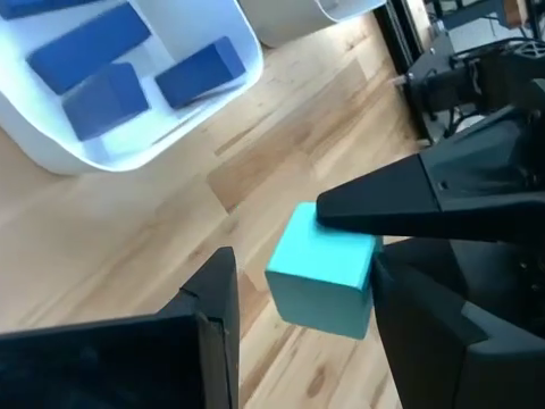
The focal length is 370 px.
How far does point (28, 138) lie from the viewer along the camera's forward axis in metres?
0.20

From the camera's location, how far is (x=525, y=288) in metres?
0.13

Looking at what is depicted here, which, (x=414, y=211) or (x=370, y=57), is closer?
(x=414, y=211)

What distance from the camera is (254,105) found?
349mm

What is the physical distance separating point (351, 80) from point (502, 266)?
0.37 m

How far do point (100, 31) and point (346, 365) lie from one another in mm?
386

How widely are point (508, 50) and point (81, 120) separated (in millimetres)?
464

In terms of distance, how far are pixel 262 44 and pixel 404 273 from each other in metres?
0.33

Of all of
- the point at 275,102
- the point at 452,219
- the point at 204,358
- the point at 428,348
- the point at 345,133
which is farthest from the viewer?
the point at 345,133

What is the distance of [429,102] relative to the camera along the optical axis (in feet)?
1.80

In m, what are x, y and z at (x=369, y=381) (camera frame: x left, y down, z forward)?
(-0.117, 0.212, 0.431)

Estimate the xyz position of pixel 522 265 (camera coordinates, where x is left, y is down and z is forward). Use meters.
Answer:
(-0.098, 0.024, 0.135)

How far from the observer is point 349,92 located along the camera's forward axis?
1.495ft

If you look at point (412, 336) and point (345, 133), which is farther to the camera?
point (345, 133)

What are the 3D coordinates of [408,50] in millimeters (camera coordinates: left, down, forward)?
(-206, -233, 542)

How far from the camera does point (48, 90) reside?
0.769ft

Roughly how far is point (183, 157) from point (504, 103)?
1.404ft

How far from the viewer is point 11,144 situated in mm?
223

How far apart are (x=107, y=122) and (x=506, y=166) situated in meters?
0.19

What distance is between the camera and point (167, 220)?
0.925ft

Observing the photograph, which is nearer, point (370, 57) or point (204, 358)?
point (204, 358)

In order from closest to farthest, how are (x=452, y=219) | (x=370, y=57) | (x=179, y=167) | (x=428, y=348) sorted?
(x=428, y=348), (x=452, y=219), (x=179, y=167), (x=370, y=57)

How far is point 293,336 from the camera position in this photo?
0.36 m
